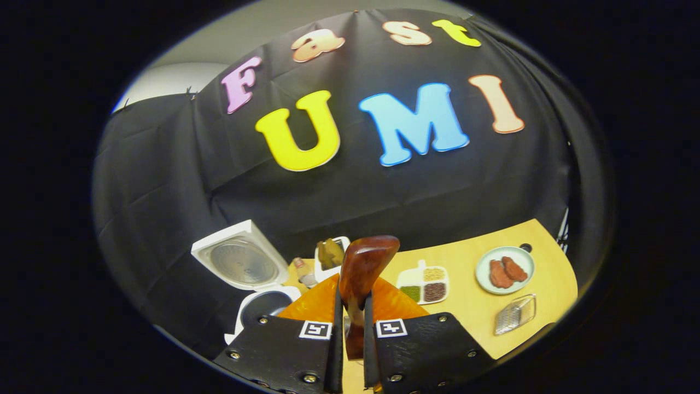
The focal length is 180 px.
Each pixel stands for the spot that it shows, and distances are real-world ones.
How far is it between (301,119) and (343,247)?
55.0 centimetres

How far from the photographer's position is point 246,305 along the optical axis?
369 mm

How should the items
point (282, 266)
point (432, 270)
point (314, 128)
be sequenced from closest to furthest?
1. point (282, 266)
2. point (432, 270)
3. point (314, 128)

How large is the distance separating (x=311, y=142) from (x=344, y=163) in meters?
0.155

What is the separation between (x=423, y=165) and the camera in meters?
0.598

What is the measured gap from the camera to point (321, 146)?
2.005ft

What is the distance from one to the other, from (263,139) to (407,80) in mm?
628

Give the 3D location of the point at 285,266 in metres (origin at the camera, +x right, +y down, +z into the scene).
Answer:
(-0.175, 0.195, 0.411)

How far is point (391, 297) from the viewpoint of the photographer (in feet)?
0.318

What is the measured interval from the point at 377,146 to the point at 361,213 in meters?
0.305

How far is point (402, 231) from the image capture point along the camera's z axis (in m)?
0.707

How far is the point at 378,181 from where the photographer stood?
2.130 feet

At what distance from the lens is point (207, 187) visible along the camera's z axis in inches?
26.54

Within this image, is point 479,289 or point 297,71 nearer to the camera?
point 479,289

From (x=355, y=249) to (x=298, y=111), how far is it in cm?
67.4

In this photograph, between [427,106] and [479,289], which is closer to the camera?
[479,289]

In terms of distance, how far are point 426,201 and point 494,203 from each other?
1.083 ft

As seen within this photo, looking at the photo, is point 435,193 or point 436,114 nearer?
point 436,114

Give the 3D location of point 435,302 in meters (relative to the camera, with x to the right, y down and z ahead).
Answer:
(0.237, 0.327, 0.376)

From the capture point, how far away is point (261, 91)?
54.4 cm

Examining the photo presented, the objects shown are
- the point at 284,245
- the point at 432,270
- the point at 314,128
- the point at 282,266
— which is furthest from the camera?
the point at 284,245

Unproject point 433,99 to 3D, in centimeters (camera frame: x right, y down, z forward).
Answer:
(30.0, -41.8, 48.9)

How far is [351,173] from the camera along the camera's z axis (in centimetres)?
65.2
